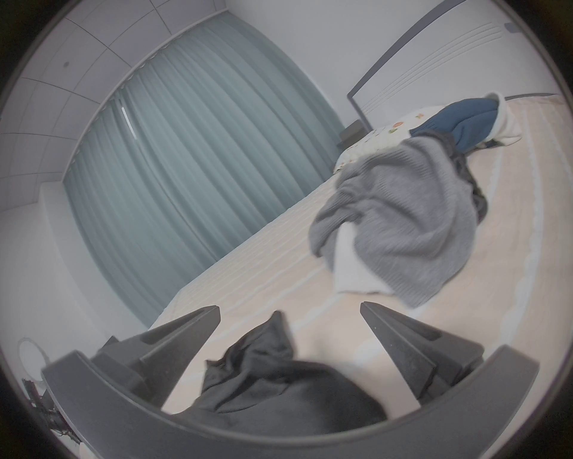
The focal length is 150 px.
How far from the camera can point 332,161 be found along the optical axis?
1.305 m

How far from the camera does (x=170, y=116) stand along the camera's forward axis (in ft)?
3.395

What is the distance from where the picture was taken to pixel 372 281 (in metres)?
0.130

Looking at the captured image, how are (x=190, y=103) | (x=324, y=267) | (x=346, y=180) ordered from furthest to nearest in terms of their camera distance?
1. (x=190, y=103)
2. (x=324, y=267)
3. (x=346, y=180)

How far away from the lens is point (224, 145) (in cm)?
117.3

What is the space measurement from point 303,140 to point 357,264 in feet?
4.466

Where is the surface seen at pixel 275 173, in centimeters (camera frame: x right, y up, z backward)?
(-8.9, 47.3, -126.1)

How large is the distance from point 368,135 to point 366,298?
40.29 inches

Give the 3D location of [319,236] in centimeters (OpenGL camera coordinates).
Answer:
(5.4, -1.1, -24.5)

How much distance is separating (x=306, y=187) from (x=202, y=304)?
3.762 feet

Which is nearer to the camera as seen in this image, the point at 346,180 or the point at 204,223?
the point at 346,180

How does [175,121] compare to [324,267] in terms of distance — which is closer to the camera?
[324,267]

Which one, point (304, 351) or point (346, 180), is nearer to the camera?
point (304, 351)

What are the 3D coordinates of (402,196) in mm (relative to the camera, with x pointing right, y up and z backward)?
(107, 30, -120)

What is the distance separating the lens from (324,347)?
12.2 cm

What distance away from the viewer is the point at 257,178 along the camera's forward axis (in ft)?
4.127

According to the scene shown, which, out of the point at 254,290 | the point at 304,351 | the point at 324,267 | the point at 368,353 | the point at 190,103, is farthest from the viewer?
the point at 190,103

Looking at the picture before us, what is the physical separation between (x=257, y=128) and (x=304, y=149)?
1.485 ft

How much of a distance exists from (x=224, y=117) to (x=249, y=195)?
29.16 inches

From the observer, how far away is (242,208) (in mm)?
1289

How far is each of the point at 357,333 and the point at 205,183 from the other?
1.436m

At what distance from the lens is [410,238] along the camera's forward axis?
9.6 cm

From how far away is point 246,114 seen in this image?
44.48 inches
